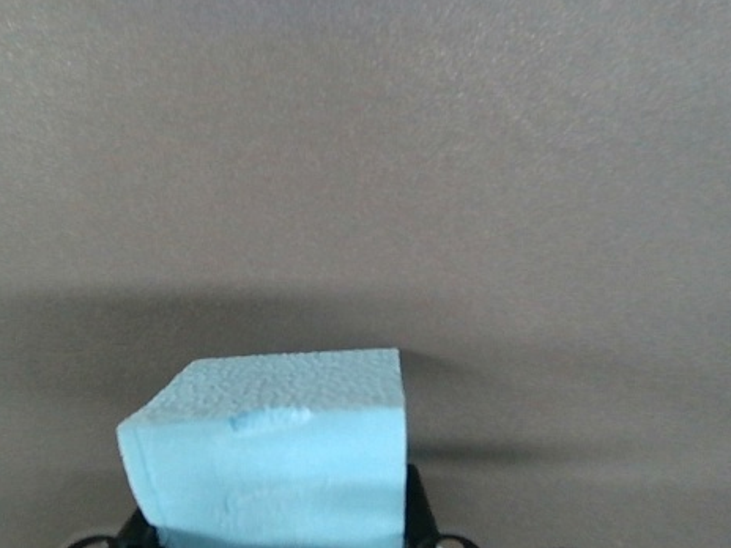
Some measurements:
Range to the blue block at <271, 477> in inches?
=> 4.8
Not the pixel distance, the real one: how far is the blue block at <271, 477> from the spot at pixel <366, 48> in inches?
=> 4.3
Tell me if the spot at pixel <684, 296> is beyond 10in from the camera. Answer yes or no.
=> No
Which has the lower depth value, the spot at pixel <641, 216> or the spot at pixel <348, 389>?
=> spot at pixel <348, 389>
What's the straight distance from the spot at pixel <619, 372> over to the spot at pixel <76, 274> in inches?
=> 6.1
The spot at pixel <76, 274> — depth in inches?
=> 6.7
